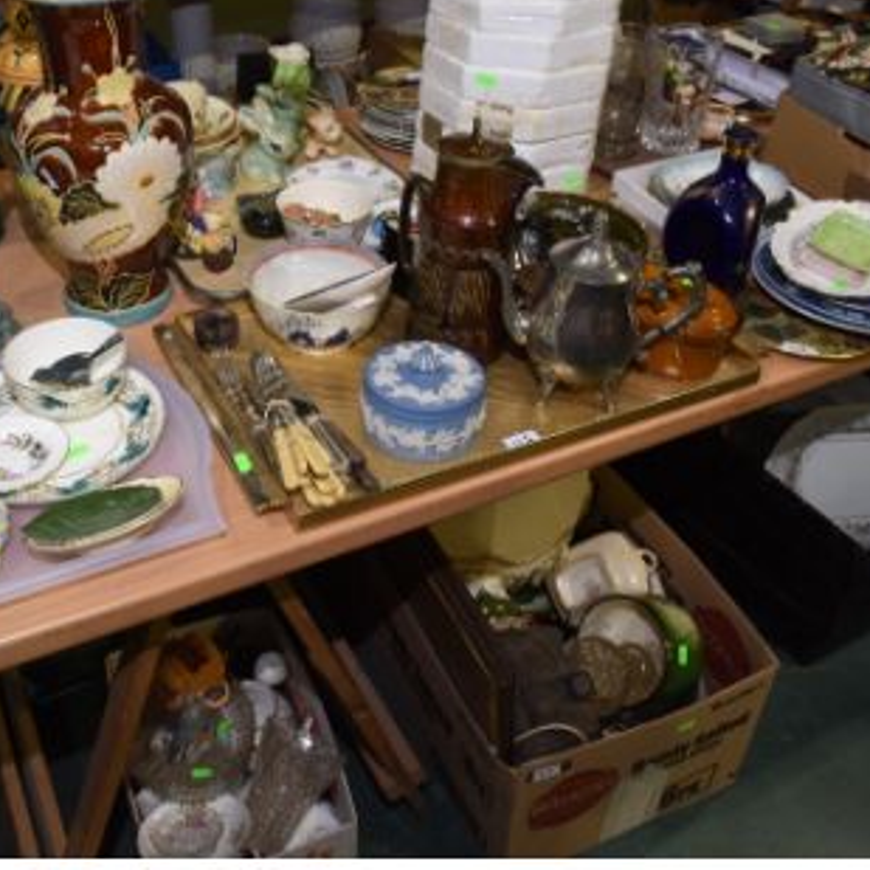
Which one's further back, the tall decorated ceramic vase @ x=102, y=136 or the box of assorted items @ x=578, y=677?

the box of assorted items

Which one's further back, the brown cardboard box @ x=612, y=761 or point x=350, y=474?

the brown cardboard box @ x=612, y=761

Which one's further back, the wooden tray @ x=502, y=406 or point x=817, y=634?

point x=817, y=634

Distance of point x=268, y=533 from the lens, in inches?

about 49.8 in

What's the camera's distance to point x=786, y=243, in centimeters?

about 155.6 cm

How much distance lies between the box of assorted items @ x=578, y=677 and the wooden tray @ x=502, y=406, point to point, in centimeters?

about 37.8 cm

